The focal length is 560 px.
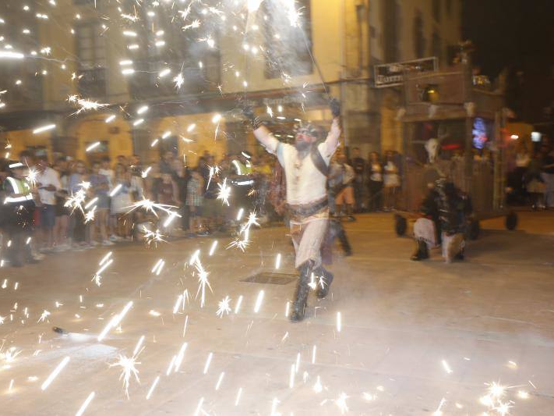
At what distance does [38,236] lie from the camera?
10.0 meters

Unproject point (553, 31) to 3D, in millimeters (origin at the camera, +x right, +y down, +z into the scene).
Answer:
(20970, -13349, 41911)

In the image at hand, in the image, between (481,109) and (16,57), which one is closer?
(481,109)

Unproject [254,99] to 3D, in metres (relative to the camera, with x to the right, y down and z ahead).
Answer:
(-0.73, -3.48, 17.92)

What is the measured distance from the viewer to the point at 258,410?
3529 millimetres

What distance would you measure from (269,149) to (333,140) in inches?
29.1

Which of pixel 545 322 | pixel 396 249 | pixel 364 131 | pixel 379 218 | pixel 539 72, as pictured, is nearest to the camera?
pixel 545 322

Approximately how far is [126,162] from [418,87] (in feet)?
19.7

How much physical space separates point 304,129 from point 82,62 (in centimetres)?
1766

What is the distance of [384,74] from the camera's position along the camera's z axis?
16241mm

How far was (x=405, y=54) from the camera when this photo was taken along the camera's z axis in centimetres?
2086

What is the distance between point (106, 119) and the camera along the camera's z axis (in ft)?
68.5

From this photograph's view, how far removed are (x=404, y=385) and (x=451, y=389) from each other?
1.00ft

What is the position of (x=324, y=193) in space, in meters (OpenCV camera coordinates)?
(0.48, -0.14, 5.55)

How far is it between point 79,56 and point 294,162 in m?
17.7

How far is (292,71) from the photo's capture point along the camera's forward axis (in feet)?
58.7

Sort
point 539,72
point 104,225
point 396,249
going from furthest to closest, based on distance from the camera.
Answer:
1. point 539,72
2. point 104,225
3. point 396,249

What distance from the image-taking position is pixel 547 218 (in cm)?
1180

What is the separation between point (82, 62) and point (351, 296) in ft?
58.5

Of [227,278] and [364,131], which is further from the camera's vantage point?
[364,131]

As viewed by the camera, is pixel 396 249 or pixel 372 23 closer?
pixel 396 249

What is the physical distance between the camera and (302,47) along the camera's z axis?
1804 centimetres

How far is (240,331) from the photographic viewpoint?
202 inches
